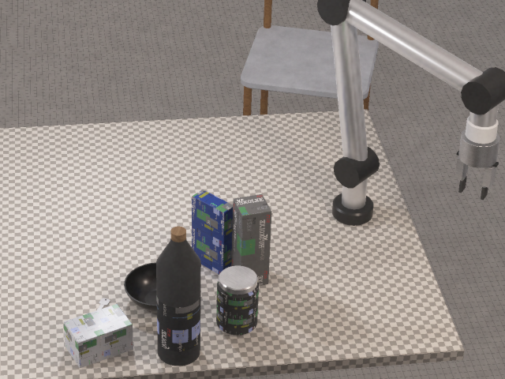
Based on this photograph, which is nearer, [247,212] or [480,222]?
[247,212]

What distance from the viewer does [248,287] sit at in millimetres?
2730

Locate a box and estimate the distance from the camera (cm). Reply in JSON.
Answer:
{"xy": [98, 335], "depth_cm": 267.9}

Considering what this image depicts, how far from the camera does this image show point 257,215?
281.6 centimetres

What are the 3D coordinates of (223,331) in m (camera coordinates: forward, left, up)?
(2.795, 0.060, -0.297)

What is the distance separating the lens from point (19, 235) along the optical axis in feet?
10.021

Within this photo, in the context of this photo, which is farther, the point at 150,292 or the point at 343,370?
the point at 343,370

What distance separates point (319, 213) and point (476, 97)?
1.939 ft

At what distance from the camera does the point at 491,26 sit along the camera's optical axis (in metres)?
5.884

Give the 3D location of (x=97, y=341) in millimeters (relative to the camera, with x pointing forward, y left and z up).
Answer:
(2686, 312, -306)

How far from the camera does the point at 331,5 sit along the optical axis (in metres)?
2.863

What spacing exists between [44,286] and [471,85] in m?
1.012

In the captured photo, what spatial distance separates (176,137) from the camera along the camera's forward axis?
3409mm

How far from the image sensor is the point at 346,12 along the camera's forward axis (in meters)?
2.854

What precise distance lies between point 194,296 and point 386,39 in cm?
68.6

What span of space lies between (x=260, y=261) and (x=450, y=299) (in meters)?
1.588

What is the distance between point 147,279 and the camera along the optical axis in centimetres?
291.0

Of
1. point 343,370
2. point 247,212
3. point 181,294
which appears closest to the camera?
point 181,294
